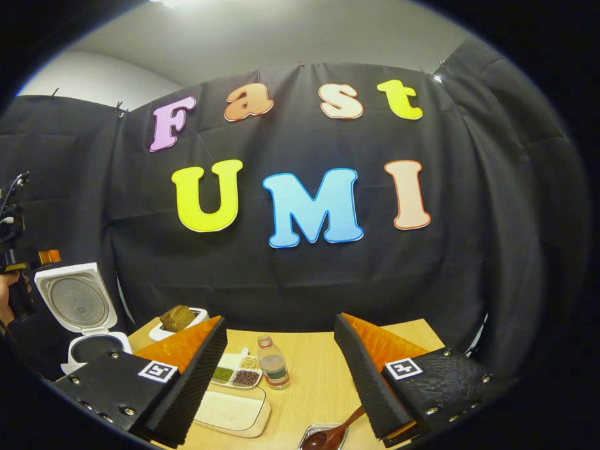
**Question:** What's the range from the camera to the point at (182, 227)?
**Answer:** about 0.834 metres

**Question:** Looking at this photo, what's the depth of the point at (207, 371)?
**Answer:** about 0.079 metres

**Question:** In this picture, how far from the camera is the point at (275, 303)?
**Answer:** about 0.829 metres

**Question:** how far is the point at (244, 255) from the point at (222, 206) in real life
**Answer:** about 0.254 metres

